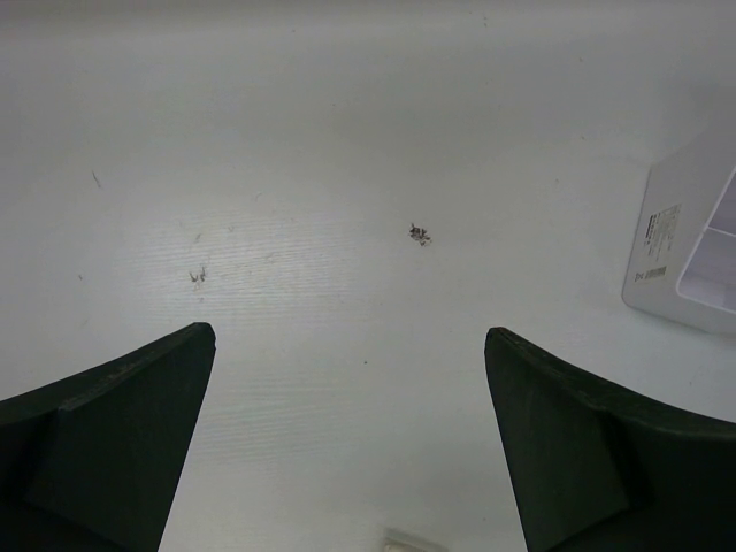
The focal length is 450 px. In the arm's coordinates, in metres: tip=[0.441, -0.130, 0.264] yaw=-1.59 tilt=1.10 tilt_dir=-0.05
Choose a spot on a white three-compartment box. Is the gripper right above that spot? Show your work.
White three-compartment box: at (696, 183)
Spot straight below the gripper: (340, 363)
Error right in the picture: about 0.270 m
Error up in the picture: about 0.134 m
Picture right, in the arm's axes = (cos(yaw), sin(yaw)) = (cos(-1.59), sin(-1.59)) = (-0.019, -1.000)
Picture up, in the arm's axes = (-sin(yaw), cos(yaw)) = (1.000, -0.019)
Move = error right * picture right + error up * picture up = 0.270 * (-0.019, -1.000) + 0.134 * (1.000, -0.019) = (0.129, -0.273) m
New position = tip + move = (0.441, -0.130) + (0.129, -0.273) = (0.570, -0.403) m
Length of the move = sqrt(0.129^2 + (-0.273)^2) = 0.302 m
Lined up (within 0.02 m)? 0.302 >= 0.02, so no
